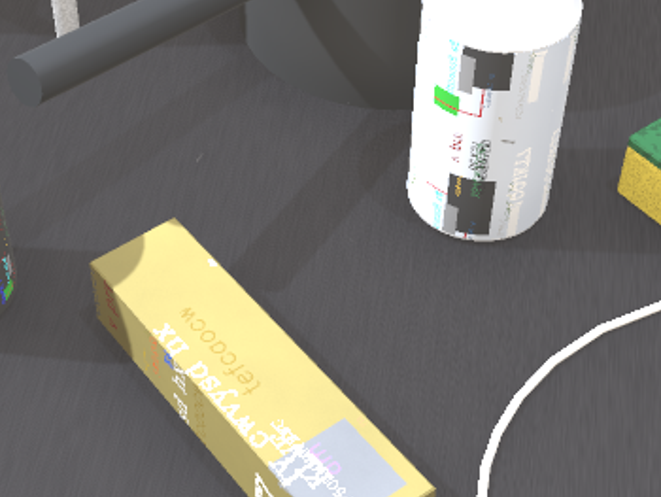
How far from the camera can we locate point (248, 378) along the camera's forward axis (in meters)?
0.578

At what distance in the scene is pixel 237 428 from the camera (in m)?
0.563

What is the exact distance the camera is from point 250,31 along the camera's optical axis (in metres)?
0.764

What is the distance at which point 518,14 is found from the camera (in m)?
0.604

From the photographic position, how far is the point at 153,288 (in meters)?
0.609

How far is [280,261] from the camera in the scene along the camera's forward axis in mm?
673

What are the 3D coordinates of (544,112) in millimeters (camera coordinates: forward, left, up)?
(628, -91, 58)

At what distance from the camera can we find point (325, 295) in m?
0.660

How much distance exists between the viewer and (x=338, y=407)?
1.872 feet

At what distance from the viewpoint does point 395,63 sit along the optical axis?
719 millimetres
